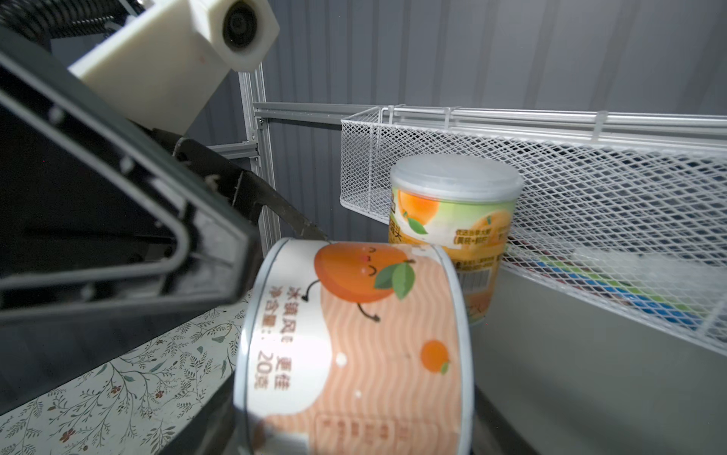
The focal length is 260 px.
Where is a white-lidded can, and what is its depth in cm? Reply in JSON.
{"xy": [453, 220], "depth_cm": 13.1}
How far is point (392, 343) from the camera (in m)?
0.068
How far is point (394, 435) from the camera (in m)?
0.063
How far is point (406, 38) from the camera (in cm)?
35.7
